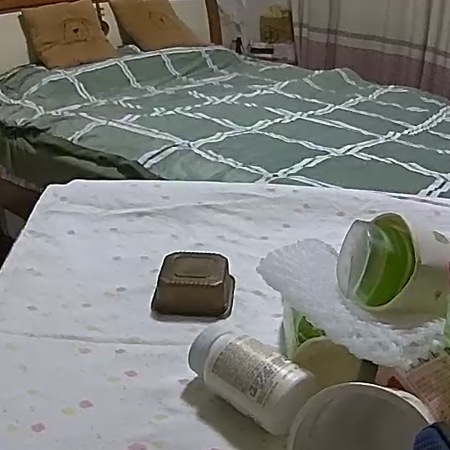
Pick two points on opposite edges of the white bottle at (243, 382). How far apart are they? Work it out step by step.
True size ≈ 4.5 cm
Edges: (229, 403), (269, 346)
Size in pixels = √((269 - 229)² + (403 - 346)²) = 70 px
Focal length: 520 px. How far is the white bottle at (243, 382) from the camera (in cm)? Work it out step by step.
Distance = focal length · true size / size in pixels = 520 · 4.5 / 70 = 33.4 cm
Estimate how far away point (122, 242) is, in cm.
55.1
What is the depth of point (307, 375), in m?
0.318
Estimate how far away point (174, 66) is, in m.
2.380
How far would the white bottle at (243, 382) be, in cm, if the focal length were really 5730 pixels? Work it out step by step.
Distance = focal length · true size / size in pixels = 5730 · 4.5 / 70 = 368.4 cm
